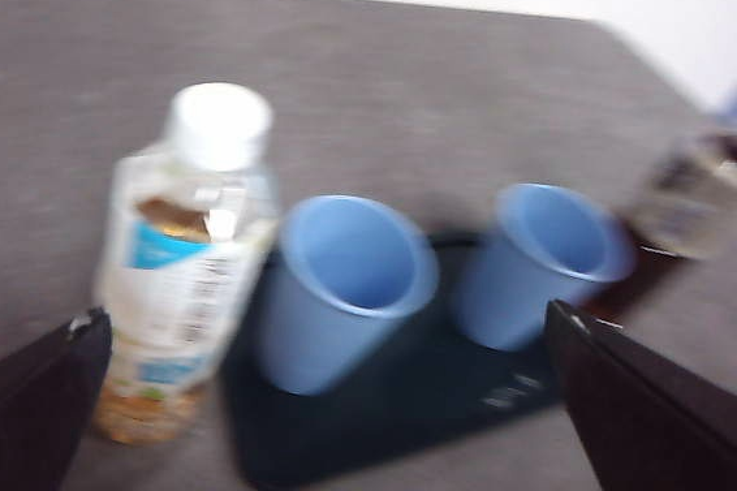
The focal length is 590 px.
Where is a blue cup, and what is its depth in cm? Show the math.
Position in the image: (356, 270)
Edge pixels: (258, 346), (403, 217)
Apparent size = sqrt((403 - 258)**2 + (346 - 217)**2) = 194 px
True size ~ 12.3 cm
Distance = focal length * true size / apparent size = 590 * 12.3 / 194 = 37.4 cm
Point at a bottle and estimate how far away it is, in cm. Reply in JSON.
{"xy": [194, 211], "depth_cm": 20.0}
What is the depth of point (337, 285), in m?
0.382
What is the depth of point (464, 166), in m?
0.623
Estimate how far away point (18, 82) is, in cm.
50.6
